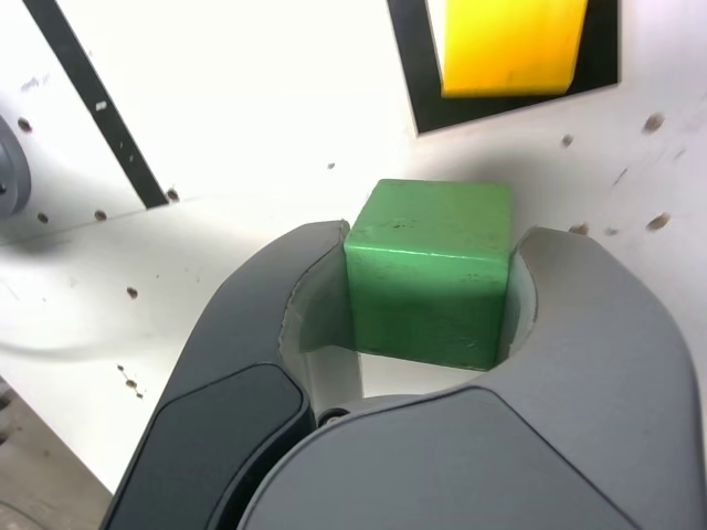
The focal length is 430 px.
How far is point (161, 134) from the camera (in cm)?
26.2
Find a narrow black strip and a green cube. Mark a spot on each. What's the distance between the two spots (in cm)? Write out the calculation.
Narrow black strip: at (118, 137), depth ≈ 26.9 cm
Green cube: at (428, 243), depth ≈ 10.5 cm
Gap across the image ≈ 18.1 cm
Depth gap = 26.9 - 10.5 = 16.4 cm
Straight-line distance = sqrt(gap across the image^2 + depth gap^2) = sqrt(18.1^2 + 16.4^2) = 24.4 cm
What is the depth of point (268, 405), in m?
0.068
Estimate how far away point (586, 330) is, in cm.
6.9
